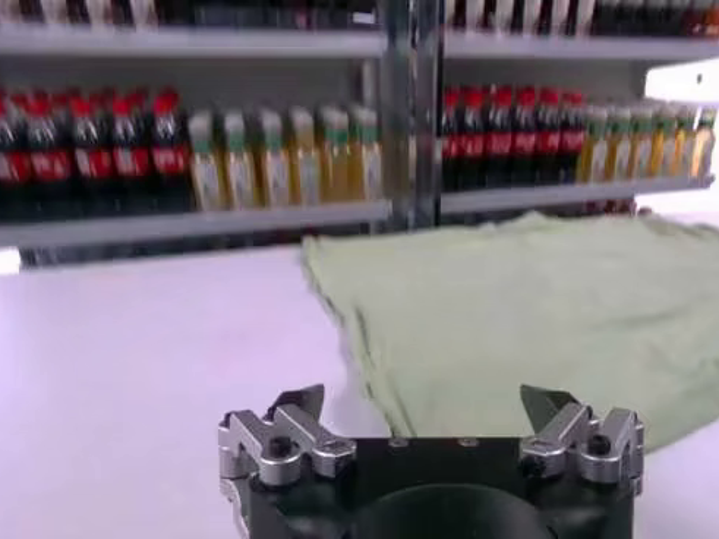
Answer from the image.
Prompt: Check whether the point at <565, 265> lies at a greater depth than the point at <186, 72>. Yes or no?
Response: no

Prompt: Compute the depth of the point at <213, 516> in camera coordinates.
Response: 22.9 centimeters

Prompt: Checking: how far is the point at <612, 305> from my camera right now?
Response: 40.4 centimeters

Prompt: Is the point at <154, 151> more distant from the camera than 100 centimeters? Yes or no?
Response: no

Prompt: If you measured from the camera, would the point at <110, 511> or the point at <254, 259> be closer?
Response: the point at <110, 511>

